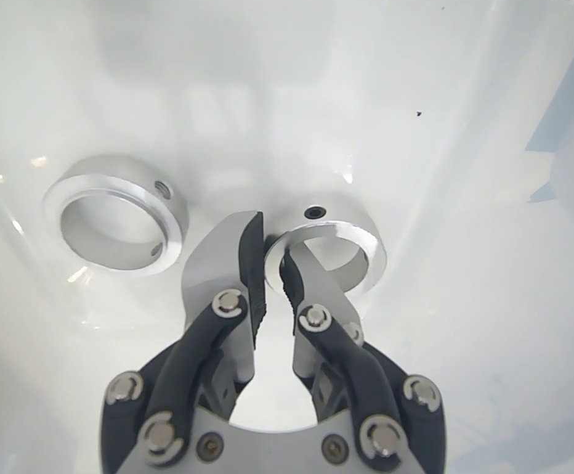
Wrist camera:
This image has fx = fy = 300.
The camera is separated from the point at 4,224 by eleven centimetres.
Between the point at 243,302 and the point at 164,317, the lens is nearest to the point at 243,302.
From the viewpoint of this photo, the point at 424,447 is six centimetres away.
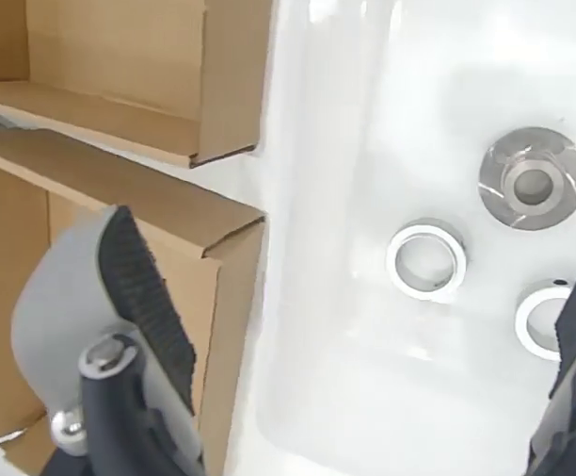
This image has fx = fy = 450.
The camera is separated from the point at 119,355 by eight centimetres.
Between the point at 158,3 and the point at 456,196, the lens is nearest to the point at 456,196.
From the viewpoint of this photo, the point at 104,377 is eight centimetres away.
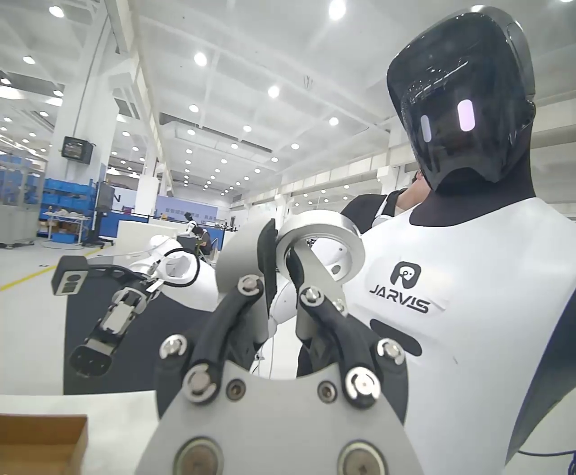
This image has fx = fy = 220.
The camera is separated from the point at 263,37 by three hundred seventy-seven centimetres.
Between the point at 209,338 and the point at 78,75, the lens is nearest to the point at 209,338.
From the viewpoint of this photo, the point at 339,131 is five hundred ninety-four centimetres away.
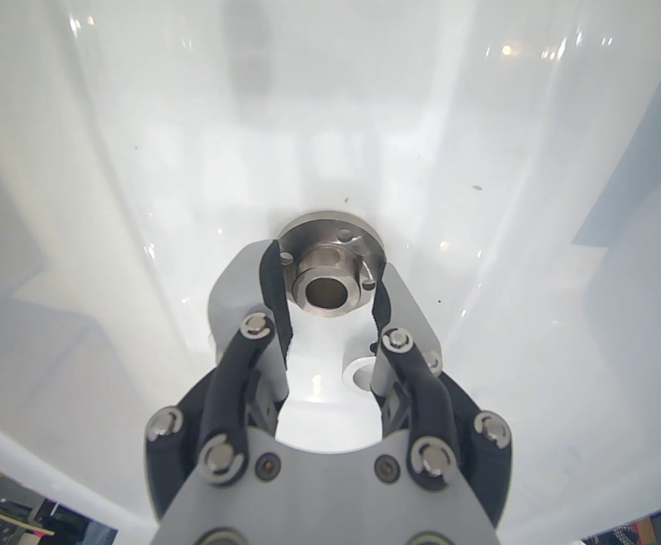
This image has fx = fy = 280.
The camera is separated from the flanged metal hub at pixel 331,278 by twelve centimetres.
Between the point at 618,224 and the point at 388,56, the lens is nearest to the point at 388,56.
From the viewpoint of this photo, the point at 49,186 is thirteen centimetres away.
